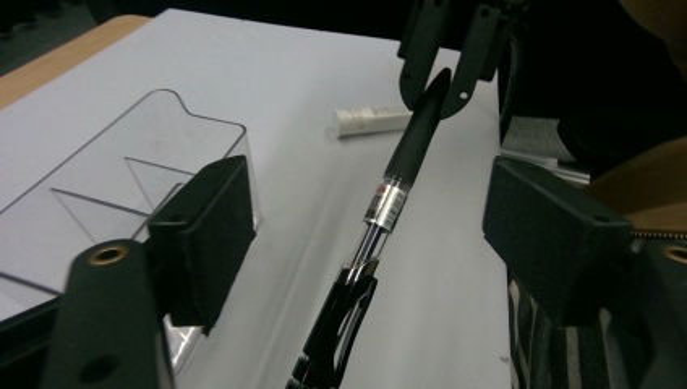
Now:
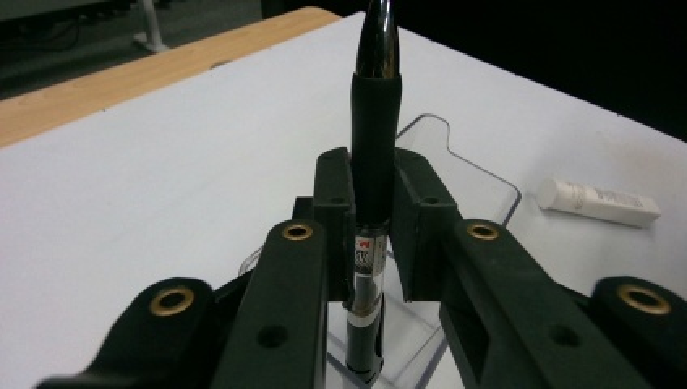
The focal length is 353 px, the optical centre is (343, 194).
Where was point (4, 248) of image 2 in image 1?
out of view
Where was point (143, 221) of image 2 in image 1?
out of view
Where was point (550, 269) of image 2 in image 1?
[343, 182]
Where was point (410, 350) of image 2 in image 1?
hidden
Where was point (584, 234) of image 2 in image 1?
[372, 146]
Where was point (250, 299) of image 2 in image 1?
on the gripper
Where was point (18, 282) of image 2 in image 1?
out of view
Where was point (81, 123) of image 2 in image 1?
out of view
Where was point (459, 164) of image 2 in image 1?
[201, 122]
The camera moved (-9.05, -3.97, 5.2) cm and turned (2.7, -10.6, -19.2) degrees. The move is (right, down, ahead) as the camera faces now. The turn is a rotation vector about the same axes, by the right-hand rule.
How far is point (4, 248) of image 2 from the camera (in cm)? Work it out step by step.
Match in image 1: out of view, so can't triangulate
Depth ≈ 21.1 cm
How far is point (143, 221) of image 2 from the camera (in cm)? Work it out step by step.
Match in image 1: out of view, so can't triangulate
Depth ≈ 23.7 cm
